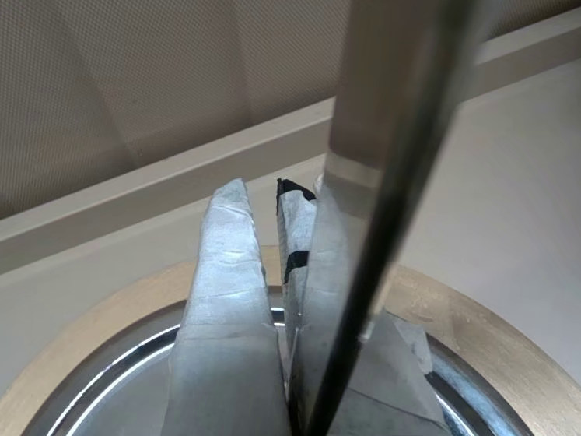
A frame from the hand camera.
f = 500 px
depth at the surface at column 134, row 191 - 27 centimeters
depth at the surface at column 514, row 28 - 33 centimeters
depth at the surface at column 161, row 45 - 25 centimeters
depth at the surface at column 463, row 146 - 31 centimeters
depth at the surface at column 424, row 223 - 28 centimeters
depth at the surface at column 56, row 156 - 27 centimeters
